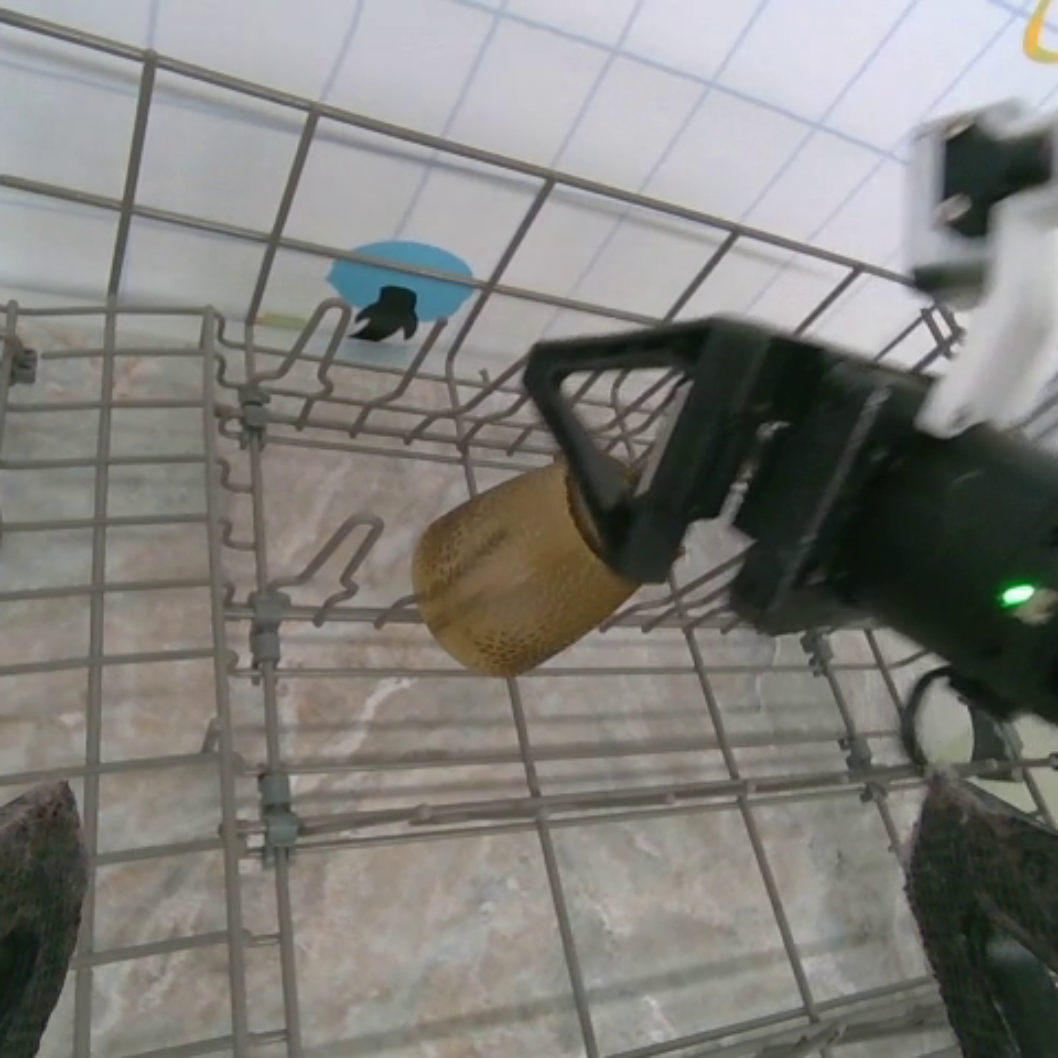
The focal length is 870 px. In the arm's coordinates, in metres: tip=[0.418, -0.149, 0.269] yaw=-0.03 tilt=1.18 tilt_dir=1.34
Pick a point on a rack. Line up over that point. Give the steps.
Rack: at (98, 664)
Spot straight below the gripper: below the image
Offset right in the image ≈ -0.055 m
Offset up in the image ≈ 0.125 m
Image right, in the arm's axes = (cos(yaw), sin(yaw)) = (cos(-0.03), sin(-0.03)) = (1.000, -0.030)
Image up, in the arm's axes = (-sin(yaw), cos(yaw)) = (0.030, 1.000)
Move = offset right · image right + offset up · image up = -0.055 · (1.000, -0.030) + 0.125 · (0.030, 1.000) = (-0.051, 0.127) m
New position = tip + move = (0.418, -0.149) + (-0.051, 0.127) = (0.367, -0.022) m
Length of the move = √((-0.051)² + 0.127²) = 0.137 m
Lined up before moving (within 0.02 m)? 0.137 ≥ 0.02, so no
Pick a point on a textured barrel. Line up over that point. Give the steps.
Textured barrel: at (514, 574)
Spot straight below the gripper: below the image
Offset right in the image ≈ 0.074 m
Offset up in the image ≈ 0.144 m
Image right, in the arm's axes = (cos(yaw), sin(yaw)) = (cos(-0.03), sin(-0.03)) = (1.000, -0.030)
Image up, in the arm's axes = (-sin(yaw), cos(yaw)) = (0.030, 1.000)
Move = offset right · image right + offset up · image up = 0.074 · (1.000, -0.030) + 0.144 · (0.030, 1.000) = (0.078, 0.142) m
New position = tip + move = (0.418, -0.149) + (0.078, 0.142) = (0.496, -0.007) m
Length of the move = √(0.078² + 0.142²) = 0.162 m
Lined up before moving (within 0.02 m)? 0.162 ≥ 0.02, so no
